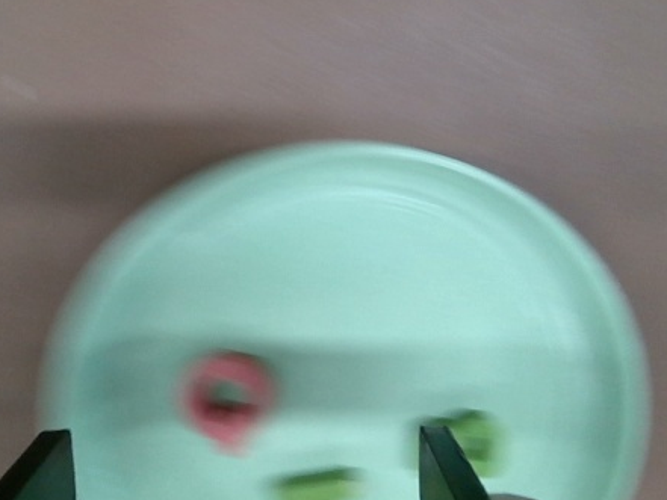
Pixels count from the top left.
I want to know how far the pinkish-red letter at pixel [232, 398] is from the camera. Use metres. 0.211 m
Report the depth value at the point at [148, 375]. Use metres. 0.206 m
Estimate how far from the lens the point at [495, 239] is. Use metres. 0.202 m
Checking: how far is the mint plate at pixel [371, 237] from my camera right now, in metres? 0.203 m
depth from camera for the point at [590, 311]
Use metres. 0.201 m
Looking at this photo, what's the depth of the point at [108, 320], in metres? 0.191 m
